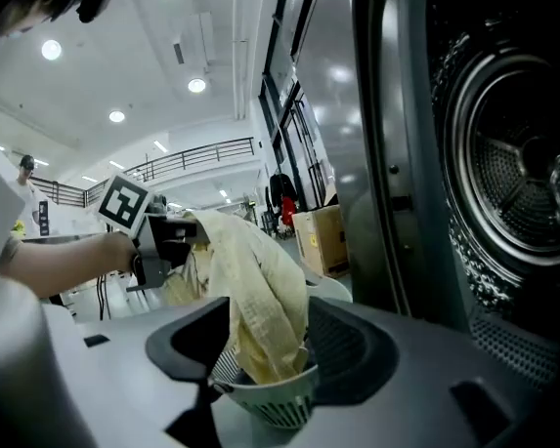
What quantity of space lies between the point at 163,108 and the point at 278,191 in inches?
205.09

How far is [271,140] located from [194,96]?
10.702 ft

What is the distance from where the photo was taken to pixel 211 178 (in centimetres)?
459.3

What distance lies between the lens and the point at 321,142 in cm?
199.5

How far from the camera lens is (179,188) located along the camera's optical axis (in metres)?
4.443

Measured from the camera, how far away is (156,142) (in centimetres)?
417.4

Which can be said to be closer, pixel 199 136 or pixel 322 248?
pixel 322 248

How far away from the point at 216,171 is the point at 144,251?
16.967ft

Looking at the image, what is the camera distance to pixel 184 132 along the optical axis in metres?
4.430

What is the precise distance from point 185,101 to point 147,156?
255.1 cm

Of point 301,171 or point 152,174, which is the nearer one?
point 301,171

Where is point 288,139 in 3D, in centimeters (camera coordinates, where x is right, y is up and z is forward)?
(22.1, 190.6, 304.4)

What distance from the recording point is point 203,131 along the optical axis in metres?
4.617

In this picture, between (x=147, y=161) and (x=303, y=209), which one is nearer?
(x=303, y=209)

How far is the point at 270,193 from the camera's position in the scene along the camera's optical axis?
3.138 m

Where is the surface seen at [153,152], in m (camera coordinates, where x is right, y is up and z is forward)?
(-4.750, 2.785, 4.136)

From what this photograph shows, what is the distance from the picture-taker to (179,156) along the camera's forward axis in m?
4.373

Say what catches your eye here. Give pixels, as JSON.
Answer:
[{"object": "cloth", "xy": [257, 301]}, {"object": "basket", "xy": [270, 398]}]
